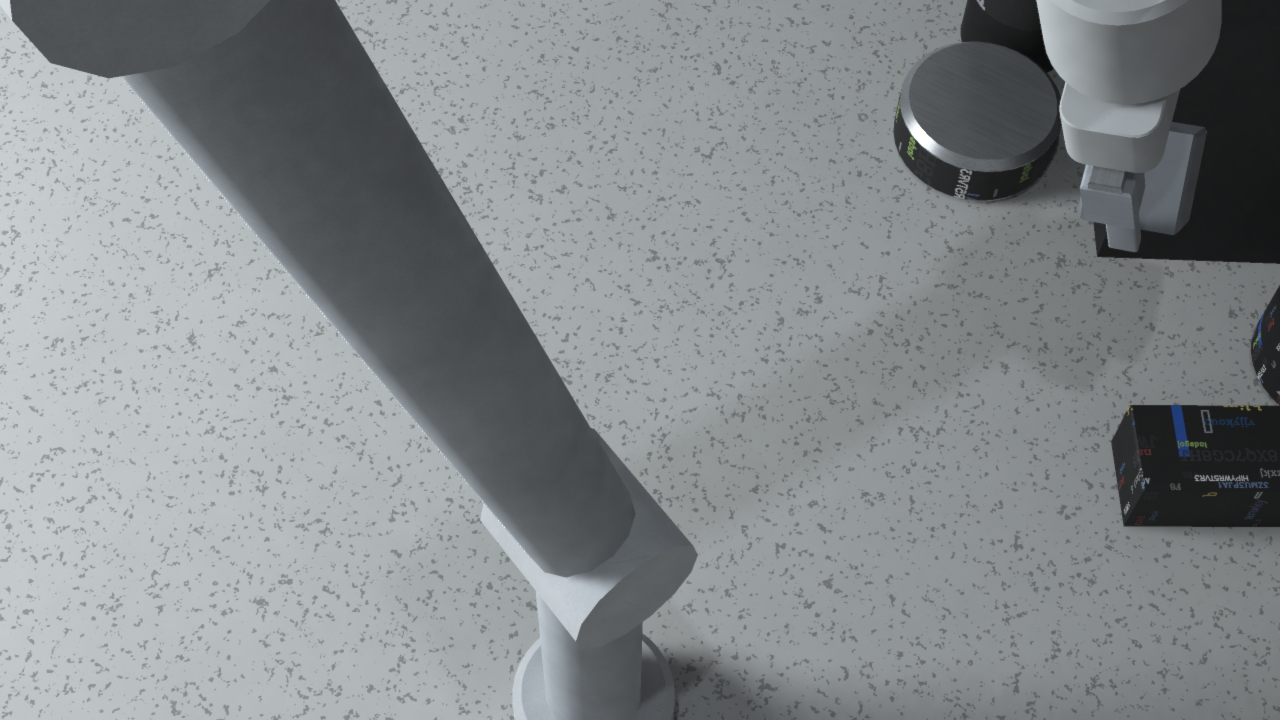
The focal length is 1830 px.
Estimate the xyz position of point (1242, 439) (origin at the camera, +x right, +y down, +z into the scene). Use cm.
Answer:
(27.9, 3.7, 84.7)

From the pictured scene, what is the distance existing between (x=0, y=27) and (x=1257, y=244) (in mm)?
684

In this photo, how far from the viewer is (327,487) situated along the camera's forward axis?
0.873 meters

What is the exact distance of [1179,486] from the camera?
0.835m

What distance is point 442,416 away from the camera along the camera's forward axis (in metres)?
0.478

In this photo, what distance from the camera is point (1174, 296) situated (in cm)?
93.3

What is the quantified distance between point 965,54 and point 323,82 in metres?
0.674

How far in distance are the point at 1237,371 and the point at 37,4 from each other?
29.55 inches

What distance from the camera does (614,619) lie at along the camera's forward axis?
0.641 m

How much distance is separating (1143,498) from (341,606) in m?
0.372

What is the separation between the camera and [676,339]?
0.917m

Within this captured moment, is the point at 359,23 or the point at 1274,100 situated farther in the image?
the point at 359,23

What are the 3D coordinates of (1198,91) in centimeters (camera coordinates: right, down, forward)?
(25.2, -12.1, 82.7)

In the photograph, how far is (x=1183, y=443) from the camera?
0.846 meters

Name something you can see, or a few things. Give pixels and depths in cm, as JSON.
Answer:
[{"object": "can", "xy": [977, 121], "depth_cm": 94.4}]

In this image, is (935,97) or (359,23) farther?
(359,23)

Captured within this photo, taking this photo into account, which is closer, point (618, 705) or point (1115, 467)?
point (618, 705)

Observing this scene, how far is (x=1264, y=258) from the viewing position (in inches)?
36.99
